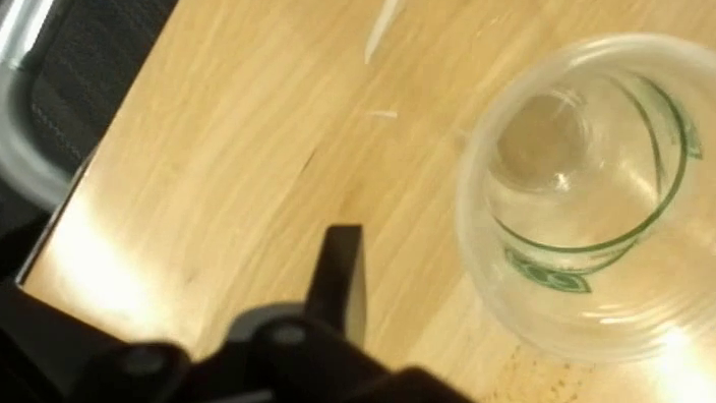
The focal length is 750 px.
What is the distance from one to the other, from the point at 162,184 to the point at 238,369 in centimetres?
22.8

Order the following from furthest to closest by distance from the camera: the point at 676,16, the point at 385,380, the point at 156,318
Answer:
1. the point at 156,318
2. the point at 676,16
3. the point at 385,380

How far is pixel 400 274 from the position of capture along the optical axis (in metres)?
0.337

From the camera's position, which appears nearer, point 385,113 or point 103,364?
point 103,364

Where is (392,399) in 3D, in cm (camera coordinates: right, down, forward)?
(0.4, 2.4, 8.9)

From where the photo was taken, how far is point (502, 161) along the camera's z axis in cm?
32.0

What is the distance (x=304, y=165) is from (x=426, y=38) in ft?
0.246

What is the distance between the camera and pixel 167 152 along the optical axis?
32.7cm

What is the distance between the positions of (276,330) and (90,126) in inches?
44.41

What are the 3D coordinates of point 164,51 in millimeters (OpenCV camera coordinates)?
(-77, -61, 317)

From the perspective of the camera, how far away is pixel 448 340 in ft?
1.131

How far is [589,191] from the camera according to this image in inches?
12.72

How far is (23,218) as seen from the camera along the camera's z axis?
3.928 ft

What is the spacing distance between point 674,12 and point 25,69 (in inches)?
10.93

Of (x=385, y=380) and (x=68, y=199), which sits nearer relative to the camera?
(x=385, y=380)

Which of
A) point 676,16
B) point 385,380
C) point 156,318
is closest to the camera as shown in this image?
point 385,380

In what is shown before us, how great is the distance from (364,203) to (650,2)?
15.1 centimetres

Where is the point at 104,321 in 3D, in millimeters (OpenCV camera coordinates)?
(-110, 53, 344)

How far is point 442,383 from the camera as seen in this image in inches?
3.63

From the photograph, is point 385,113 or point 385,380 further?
point 385,113

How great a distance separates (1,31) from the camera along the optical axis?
333 mm

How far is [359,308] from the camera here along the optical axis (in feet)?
0.460

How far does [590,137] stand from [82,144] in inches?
39.27
